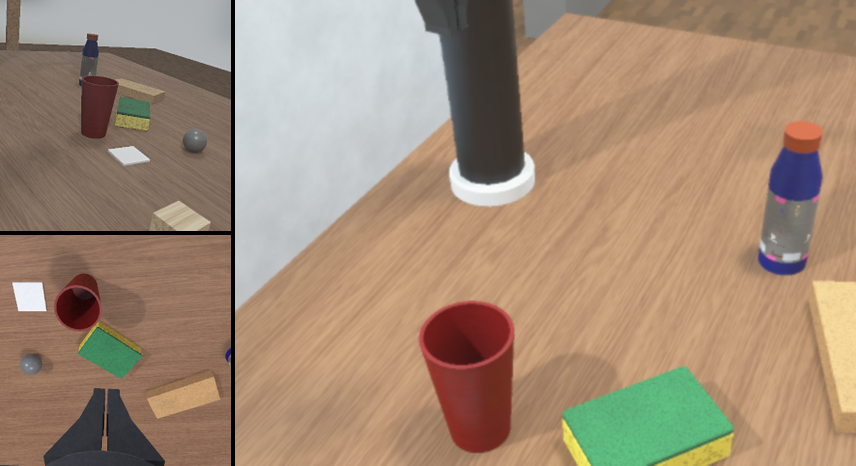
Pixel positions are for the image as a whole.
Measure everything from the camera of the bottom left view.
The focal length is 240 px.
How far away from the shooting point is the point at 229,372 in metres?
0.520

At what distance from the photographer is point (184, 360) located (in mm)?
502

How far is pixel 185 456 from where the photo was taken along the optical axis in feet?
2.188

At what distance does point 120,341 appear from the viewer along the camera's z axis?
1.453 ft

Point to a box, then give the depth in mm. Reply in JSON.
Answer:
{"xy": [184, 394], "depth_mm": 517}

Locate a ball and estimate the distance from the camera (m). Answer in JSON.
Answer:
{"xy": [31, 364], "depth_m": 0.454}

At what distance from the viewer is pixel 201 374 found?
1.689 feet

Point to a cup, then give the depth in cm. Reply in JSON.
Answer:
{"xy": [78, 303], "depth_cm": 41.2}

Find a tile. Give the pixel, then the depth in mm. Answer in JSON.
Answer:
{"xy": [29, 296], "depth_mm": 424}

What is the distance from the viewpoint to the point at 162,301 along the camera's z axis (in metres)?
0.438

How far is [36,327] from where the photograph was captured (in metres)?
0.458

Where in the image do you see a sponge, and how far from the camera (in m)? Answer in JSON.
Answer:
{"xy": [109, 350], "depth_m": 0.449}
